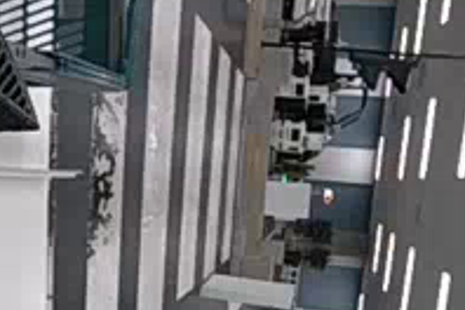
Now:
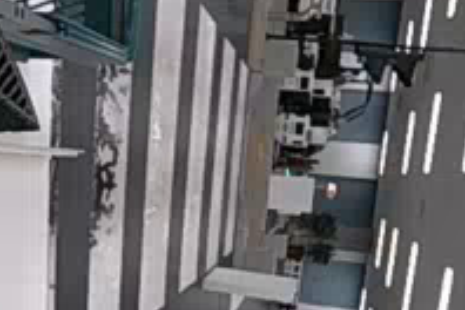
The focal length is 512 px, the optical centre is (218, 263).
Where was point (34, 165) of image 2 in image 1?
[33, 187]
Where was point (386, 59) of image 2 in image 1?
[380, 66]
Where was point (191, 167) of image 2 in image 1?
[188, 175]
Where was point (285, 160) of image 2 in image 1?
[281, 167]
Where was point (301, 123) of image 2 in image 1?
[297, 129]
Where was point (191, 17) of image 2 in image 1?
[186, 27]
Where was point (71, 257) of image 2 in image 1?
[69, 267]
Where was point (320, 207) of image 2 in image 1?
[317, 213]
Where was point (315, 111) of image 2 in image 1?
[311, 117]
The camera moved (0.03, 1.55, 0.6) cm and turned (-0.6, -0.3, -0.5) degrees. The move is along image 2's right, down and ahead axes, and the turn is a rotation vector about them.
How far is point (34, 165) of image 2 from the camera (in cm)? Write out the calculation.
Match in image 1: (33, 187)
Lens distortion: small
With the camera's turn undone = (33, 187) rotated by (0.6, 0.3, 0.5) degrees = (36, 180)
Parallax in y = 180 - 165 = 15 px
Pixels from centre = 180 - 263 = -83 px
Depth = (focal length * move down - pixels from centre * move ahead) / parallax = (512 * 1.55 - (-83) * 0.6) / 15 = (793.6 - (-49.8)) / 15 = 843.4 / 15 = 56.2 cm
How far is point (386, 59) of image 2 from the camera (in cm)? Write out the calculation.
Match in image 1: (380, 66)
Lens distortion: small
With the camera's turn undone = (380, 66) rotated by (0.6, 0.3, 0.5) degrees = (385, 61)
Parallax in y = 61 - 59 = 2 px, too small to triangulate
Depth by eye: about 595.3 cm
